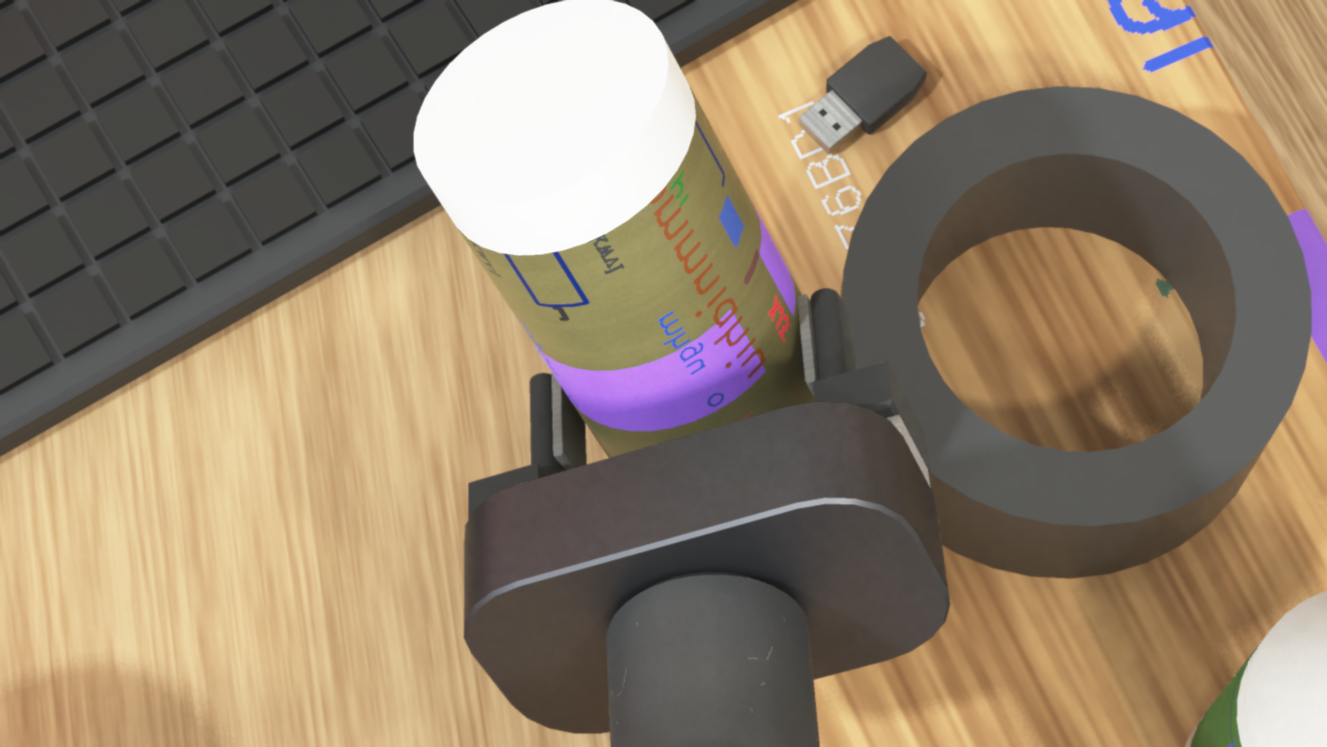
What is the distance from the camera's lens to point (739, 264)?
1.911ft

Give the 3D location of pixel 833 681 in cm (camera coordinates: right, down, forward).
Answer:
(4.2, 7.6, 69.4)

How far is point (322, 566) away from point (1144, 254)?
224mm

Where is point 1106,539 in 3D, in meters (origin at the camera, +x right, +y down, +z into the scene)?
(0.105, 0.039, 0.669)

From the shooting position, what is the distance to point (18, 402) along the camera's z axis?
70.5 cm

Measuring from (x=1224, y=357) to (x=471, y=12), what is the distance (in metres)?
0.213

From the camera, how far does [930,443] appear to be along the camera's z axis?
66.3cm

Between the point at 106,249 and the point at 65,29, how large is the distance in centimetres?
6.3

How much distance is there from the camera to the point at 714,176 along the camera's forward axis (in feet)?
1.875

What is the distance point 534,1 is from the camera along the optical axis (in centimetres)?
73.9

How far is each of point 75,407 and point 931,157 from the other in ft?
0.734

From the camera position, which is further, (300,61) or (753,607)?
(300,61)

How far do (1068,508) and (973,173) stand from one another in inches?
3.41

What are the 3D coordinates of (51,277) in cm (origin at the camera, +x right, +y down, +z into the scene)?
(-15.5, -2.4, 71.3)

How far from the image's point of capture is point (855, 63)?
739mm

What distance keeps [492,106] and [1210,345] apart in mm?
226

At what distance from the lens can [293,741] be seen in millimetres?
690

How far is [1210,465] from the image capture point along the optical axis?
660 millimetres

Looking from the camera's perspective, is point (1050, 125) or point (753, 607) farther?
point (1050, 125)

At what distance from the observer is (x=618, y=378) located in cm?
58.7

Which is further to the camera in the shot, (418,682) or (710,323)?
(418,682)
